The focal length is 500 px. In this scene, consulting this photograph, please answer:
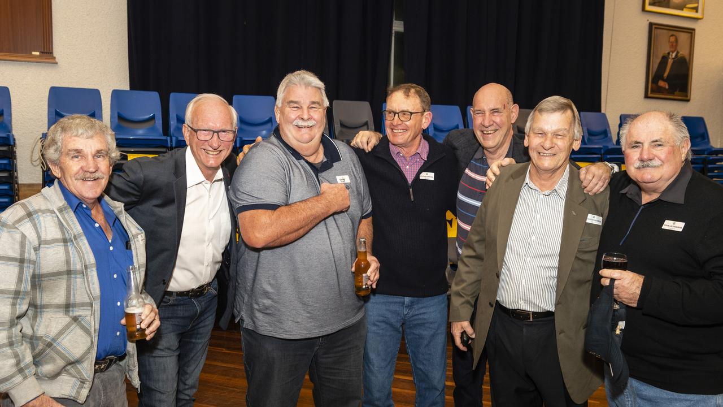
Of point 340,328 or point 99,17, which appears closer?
point 340,328

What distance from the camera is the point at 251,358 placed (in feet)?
6.55

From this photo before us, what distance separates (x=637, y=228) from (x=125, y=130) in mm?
5888

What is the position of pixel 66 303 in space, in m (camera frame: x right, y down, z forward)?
(-0.98, 0.33, 1.65)

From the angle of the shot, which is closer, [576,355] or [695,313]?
[695,313]

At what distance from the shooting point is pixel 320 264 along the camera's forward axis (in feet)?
6.41

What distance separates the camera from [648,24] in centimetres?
1044

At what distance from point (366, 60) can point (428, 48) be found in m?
1.22

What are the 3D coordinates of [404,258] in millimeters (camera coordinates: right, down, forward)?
(212, 271, 2443)

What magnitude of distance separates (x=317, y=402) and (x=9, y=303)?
125cm

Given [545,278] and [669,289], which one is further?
[545,278]

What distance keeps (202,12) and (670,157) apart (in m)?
7.35

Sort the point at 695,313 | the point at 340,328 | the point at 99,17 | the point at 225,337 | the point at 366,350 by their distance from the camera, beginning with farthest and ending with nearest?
the point at 99,17, the point at 225,337, the point at 366,350, the point at 340,328, the point at 695,313

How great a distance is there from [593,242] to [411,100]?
3.60 feet

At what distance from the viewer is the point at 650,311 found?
68.1 inches

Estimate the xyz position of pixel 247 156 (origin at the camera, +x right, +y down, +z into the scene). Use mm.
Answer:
(-457, -187, 1995)

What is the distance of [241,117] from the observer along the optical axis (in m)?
6.77

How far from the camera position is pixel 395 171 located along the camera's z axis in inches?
98.3

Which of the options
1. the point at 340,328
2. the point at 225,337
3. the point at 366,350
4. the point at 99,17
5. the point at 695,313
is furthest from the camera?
the point at 99,17

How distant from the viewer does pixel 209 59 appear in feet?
25.7

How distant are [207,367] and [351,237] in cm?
224

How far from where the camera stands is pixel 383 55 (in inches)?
342

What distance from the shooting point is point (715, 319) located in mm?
1694
